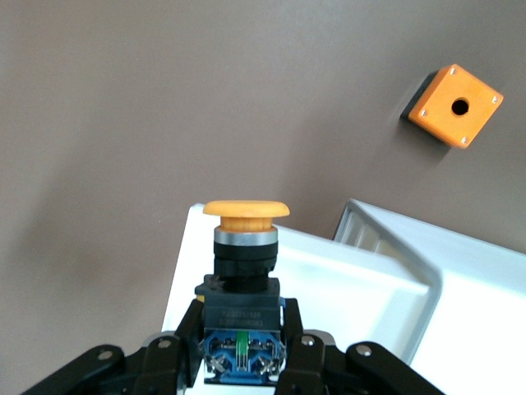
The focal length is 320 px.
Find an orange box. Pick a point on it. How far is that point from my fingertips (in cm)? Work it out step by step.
Where the fingertips would meet: at (244, 314), depth ≈ 16.4 cm
Orange box: at (452, 106), depth ≈ 39.5 cm
Forward = object depth - fingertip depth = 39.5 - 16.4 = 23.1 cm
Right of the fingertips ≈ 24.6 cm
Down from the fingertips ≈ -17.5 cm
Distance = sqrt(forward^2 + right^2 + down^2) = sqrt(23.1^2 + 24.6^2 + (-17.5)^2) = 38.0 cm
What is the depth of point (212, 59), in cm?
45.0
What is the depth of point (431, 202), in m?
0.482
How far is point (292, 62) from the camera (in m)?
0.447
